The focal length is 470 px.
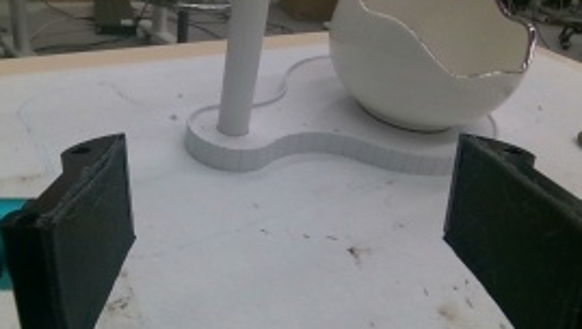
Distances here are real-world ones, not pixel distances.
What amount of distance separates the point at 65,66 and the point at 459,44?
12.18 inches

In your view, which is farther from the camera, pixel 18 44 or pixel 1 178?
pixel 18 44

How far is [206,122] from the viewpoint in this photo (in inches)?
11.83

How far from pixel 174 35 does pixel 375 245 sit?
1947 mm

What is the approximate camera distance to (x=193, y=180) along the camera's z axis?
0.878 ft

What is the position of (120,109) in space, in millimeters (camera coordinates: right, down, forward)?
(-120, -39, 318)

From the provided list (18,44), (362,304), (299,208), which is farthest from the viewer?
(18,44)

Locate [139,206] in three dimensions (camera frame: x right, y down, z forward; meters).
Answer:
(-0.079, 0.022, 0.239)

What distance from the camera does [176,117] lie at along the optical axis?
12.67 inches

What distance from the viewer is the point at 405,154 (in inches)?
12.45

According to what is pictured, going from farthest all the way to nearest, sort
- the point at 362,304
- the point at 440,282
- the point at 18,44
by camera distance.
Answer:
the point at 18,44
the point at 440,282
the point at 362,304

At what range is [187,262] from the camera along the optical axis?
0.216 m

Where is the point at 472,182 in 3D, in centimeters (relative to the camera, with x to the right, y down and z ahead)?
(3.8, 0.4, 10.2)

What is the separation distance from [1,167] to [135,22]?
6.568 ft

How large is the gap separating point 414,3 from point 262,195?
21.3cm

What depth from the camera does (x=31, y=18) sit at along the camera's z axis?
2.037 meters

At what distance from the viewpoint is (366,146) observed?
318 mm

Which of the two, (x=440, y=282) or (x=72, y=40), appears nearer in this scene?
(x=440, y=282)

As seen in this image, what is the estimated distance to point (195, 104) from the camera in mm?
343

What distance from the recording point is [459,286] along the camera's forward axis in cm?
24.1

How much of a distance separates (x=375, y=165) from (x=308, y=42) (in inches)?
8.90

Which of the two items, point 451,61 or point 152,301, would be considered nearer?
point 152,301

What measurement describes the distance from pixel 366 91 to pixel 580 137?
21.2 centimetres
